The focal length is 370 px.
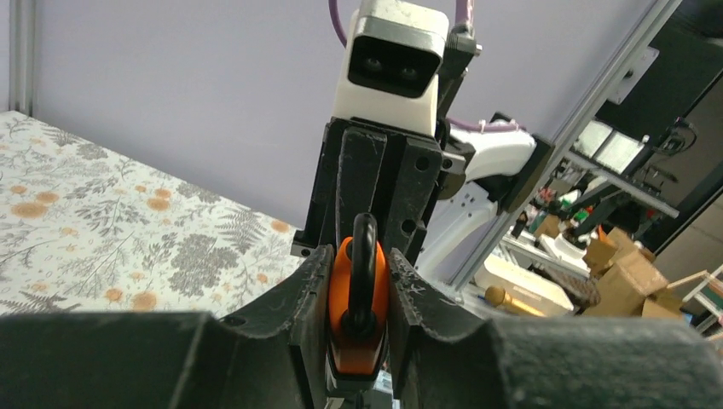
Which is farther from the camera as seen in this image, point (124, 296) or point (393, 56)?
point (124, 296)

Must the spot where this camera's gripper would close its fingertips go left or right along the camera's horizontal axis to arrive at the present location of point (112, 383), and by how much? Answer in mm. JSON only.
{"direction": "left", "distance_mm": 19}

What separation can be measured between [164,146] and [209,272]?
35.0 cm

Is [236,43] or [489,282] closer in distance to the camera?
[236,43]

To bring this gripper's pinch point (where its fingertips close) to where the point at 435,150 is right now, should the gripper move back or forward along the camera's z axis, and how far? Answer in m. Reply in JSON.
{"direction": "forward", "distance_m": 0.035}

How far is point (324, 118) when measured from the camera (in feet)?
2.461

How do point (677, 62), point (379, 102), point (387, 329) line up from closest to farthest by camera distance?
1. point (387, 329)
2. point (379, 102)
3. point (677, 62)

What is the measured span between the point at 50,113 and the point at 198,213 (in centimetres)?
40.2

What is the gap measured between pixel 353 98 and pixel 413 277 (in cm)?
11.9

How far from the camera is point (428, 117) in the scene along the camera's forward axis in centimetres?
20.2

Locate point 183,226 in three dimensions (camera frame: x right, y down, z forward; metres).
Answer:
(-0.329, 0.033, 0.669)

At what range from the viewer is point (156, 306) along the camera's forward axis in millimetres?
508

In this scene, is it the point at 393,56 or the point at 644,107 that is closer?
the point at 393,56

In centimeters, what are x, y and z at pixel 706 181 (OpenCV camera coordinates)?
(381.8, -29.5, 403.7)

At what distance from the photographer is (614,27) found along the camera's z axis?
649mm

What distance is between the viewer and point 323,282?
0.109m

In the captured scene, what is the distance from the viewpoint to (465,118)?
0.734 m

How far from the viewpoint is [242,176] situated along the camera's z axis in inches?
31.97

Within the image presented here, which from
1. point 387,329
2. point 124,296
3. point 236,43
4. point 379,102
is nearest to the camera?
point 387,329

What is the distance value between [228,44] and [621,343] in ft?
2.589

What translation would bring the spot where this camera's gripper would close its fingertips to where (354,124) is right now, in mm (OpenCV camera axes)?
(-2, -62, 40)

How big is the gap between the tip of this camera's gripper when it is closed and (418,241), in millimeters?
76

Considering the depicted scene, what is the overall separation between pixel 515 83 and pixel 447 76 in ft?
1.940

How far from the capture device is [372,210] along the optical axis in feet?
0.628

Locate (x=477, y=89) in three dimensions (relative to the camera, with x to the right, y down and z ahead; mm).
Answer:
(220, -231, 707)

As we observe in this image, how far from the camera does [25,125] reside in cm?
71.1

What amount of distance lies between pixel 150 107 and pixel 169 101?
0.148 ft
